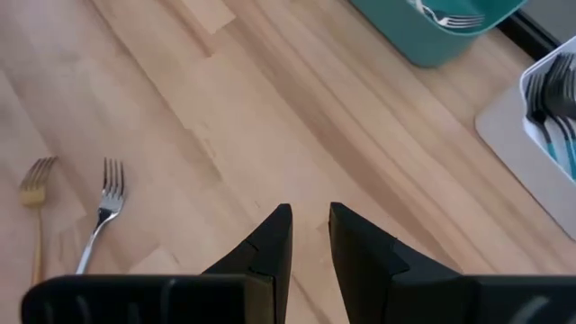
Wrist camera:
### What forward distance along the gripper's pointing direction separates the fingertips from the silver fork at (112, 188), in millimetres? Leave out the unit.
192

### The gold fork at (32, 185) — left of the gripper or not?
yes

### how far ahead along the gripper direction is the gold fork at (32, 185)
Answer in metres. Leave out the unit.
0.192

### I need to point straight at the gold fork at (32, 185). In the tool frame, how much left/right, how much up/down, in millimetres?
left by 288, down by 79

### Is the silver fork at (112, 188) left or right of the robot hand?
left

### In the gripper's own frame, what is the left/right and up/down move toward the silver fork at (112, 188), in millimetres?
left by 201, down by 82

